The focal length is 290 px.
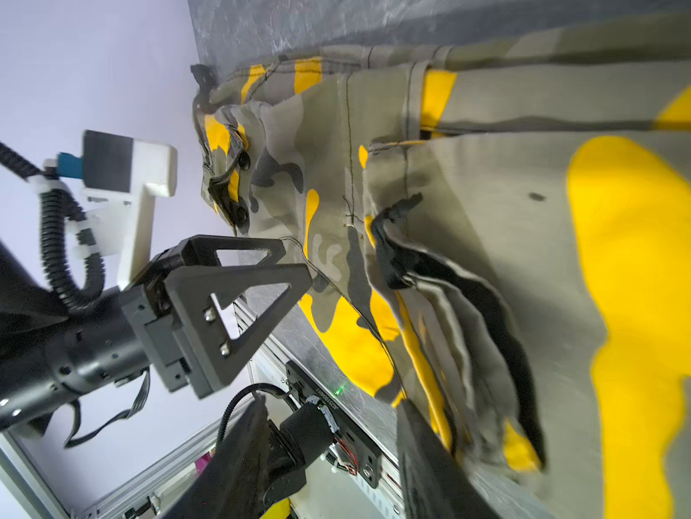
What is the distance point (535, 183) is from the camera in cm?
12.5

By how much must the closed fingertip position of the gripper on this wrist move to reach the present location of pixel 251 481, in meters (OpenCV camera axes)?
(-0.020, 0.009, -0.016)

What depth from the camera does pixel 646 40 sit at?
10.1 centimetres

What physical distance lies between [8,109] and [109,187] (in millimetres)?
342

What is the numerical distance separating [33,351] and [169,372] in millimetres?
83

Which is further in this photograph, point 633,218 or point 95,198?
point 95,198

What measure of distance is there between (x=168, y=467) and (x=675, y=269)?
0.811 metres

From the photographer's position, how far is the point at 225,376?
0.161m

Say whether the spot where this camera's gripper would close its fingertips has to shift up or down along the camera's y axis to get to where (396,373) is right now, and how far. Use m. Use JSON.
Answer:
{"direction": "down", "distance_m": 0.031}

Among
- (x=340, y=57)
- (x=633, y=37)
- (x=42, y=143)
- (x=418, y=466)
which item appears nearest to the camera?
(x=418, y=466)

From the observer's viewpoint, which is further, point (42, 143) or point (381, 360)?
point (42, 143)

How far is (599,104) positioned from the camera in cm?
10.8

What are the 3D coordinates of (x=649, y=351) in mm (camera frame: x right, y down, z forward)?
(122, 35, 124)

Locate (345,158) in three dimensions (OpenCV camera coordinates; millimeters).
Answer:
(0, -67, 204)

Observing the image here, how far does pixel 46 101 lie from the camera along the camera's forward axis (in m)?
0.342

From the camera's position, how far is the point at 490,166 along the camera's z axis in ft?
0.434

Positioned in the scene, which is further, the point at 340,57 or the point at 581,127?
the point at 340,57

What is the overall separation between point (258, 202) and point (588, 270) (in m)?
0.274

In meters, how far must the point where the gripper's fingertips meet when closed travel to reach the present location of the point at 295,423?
0.345

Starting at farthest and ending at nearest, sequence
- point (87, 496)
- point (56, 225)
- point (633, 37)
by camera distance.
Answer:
point (87, 496) > point (56, 225) > point (633, 37)

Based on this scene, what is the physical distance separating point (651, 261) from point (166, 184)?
0.229m

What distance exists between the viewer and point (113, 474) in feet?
1.848

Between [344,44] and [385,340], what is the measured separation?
20.8 centimetres

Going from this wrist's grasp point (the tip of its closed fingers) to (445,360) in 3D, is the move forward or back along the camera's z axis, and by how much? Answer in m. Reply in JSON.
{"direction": "forward", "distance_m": 0.077}

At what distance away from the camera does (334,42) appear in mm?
215

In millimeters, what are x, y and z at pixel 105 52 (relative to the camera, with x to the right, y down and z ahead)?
(-319, -258, 361)

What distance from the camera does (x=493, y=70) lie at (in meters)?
0.125
